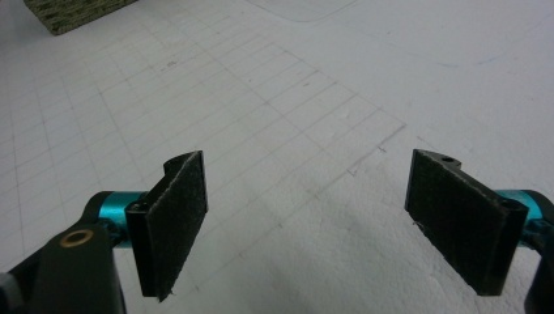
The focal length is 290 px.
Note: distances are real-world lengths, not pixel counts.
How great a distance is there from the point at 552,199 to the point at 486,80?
0.281ft

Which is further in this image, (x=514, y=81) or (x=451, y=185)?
(x=514, y=81)

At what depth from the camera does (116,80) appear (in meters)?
0.250

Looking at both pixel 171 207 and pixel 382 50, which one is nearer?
pixel 171 207

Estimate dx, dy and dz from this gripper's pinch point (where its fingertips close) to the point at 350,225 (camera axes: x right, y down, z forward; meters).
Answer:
(0.027, 0.026, 0.023)

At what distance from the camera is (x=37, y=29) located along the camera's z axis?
0.351m

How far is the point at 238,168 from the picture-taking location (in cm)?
16.8

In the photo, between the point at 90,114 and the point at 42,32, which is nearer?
the point at 90,114

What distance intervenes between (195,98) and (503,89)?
0.672 ft

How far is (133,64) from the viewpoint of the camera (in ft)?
0.855

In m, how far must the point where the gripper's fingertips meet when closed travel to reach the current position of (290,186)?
0.043

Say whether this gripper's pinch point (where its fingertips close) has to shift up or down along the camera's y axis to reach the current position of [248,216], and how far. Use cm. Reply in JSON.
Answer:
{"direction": "down", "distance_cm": 2.4}

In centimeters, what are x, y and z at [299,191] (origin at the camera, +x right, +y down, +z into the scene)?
(1.2, 1.9, 15.1)

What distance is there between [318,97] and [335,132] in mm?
35

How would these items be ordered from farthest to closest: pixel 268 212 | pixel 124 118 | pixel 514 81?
pixel 124 118 > pixel 514 81 > pixel 268 212

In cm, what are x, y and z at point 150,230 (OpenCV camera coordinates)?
(-2.9, 1.7, 6.5)

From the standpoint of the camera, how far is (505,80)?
0.177m

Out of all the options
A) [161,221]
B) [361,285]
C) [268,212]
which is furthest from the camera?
[268,212]

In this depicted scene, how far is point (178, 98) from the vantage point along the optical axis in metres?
0.218

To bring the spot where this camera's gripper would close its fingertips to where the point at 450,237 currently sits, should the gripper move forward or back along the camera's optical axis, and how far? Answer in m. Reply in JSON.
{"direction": "back", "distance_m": 0.033}

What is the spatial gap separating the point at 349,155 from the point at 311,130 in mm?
30

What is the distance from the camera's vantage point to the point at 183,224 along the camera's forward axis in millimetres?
82

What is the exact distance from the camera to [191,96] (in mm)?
217

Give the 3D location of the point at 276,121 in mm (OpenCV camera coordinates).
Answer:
(0, -23, 186)

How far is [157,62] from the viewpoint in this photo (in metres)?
0.257

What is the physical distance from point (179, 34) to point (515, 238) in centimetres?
30.1

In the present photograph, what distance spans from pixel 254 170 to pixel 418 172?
93 millimetres
